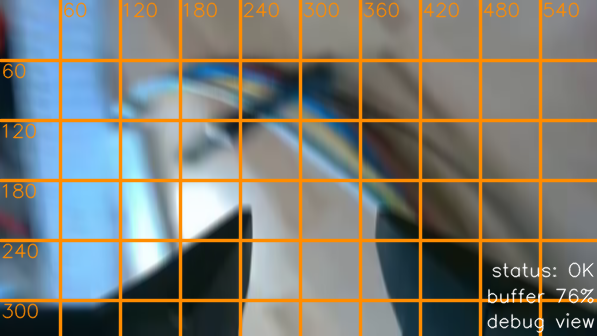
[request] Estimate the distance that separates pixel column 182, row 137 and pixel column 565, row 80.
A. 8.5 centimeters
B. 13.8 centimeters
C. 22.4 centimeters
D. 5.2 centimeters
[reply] C
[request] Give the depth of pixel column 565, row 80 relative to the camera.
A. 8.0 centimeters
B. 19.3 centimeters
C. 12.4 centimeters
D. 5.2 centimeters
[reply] C
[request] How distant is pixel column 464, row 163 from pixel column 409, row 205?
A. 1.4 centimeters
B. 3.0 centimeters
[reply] B
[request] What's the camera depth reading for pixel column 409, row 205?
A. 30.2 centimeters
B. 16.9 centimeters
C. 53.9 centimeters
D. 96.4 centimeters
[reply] B
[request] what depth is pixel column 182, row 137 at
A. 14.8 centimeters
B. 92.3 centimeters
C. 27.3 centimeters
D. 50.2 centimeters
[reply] C
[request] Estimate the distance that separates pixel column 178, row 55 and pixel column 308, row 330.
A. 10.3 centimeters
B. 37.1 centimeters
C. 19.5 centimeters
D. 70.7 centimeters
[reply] C
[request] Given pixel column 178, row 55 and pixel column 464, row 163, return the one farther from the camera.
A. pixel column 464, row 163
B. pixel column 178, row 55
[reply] B
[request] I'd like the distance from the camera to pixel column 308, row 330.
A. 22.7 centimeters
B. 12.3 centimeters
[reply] A
